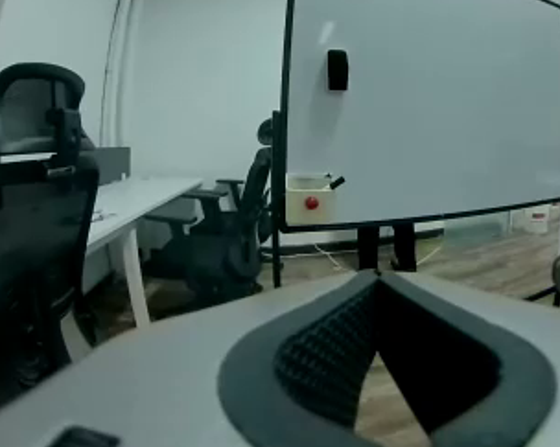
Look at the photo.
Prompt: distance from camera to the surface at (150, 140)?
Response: 7.8 ft

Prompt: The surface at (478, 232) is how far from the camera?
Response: 8.3 ft

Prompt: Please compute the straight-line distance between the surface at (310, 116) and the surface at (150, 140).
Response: 6.9 ft

